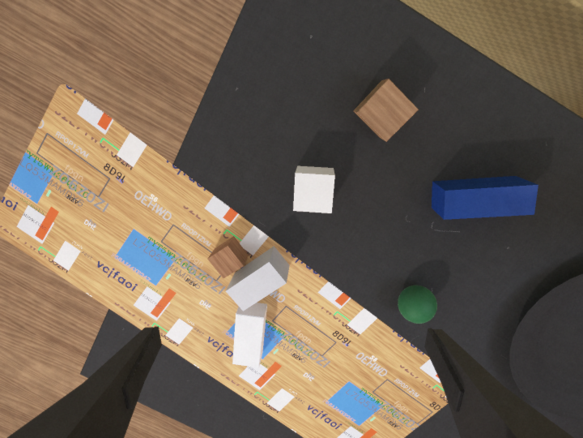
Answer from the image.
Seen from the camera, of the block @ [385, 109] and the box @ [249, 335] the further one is the box.
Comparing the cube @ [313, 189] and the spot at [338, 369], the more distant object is the spot at [338, 369].
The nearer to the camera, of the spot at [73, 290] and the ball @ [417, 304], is the ball @ [417, 304].
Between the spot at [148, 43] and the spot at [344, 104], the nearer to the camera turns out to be the spot at [344, 104].
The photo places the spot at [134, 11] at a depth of 114.7 centimetres.
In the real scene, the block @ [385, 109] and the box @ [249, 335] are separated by 29.4 centimetres, point to point.
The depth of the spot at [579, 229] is 39.0 centimetres.
